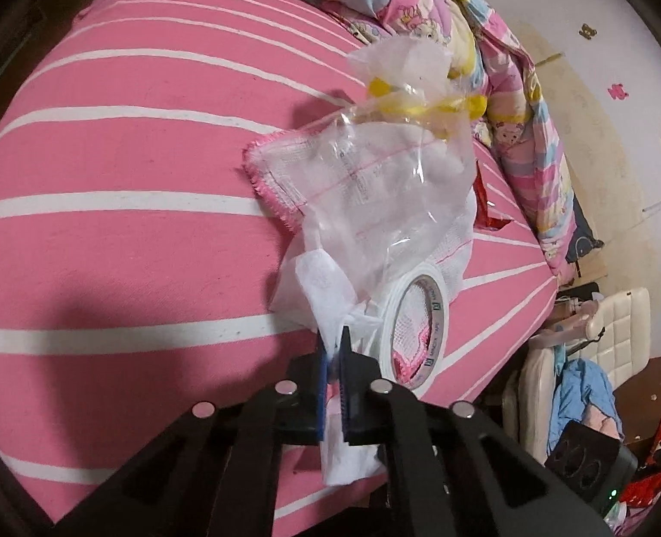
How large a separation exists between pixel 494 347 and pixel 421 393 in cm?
20.1

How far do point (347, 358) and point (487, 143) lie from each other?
0.767 m

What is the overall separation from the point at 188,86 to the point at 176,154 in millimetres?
63

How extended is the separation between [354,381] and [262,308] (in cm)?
6.3

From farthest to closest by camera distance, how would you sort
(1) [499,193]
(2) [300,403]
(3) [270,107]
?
1. (1) [499,193]
2. (3) [270,107]
3. (2) [300,403]

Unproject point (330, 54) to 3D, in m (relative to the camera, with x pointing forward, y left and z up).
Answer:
(0.251, 0.000, 0.269)

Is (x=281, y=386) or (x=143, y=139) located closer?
(x=281, y=386)

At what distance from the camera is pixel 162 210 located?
108 millimetres

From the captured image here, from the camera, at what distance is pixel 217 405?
0.102 meters

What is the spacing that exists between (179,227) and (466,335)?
0.880 ft

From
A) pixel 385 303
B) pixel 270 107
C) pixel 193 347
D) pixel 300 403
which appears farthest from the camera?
pixel 270 107

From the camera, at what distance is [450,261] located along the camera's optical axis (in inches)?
7.95

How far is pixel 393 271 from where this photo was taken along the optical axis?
0.467 ft

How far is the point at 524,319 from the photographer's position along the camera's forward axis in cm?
40.5

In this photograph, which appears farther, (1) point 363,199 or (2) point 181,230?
(1) point 363,199

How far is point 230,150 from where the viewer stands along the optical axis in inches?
5.55

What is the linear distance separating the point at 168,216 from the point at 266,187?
0.058 metres

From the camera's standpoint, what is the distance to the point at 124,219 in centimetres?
9.5

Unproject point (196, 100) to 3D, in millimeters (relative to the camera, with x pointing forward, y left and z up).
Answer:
(132, 88, 111)

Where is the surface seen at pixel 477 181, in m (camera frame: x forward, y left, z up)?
(0.198, -0.129, 0.076)

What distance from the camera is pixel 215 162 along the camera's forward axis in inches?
5.22

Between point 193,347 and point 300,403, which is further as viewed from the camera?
point 193,347

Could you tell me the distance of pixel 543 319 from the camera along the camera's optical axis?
0.610m
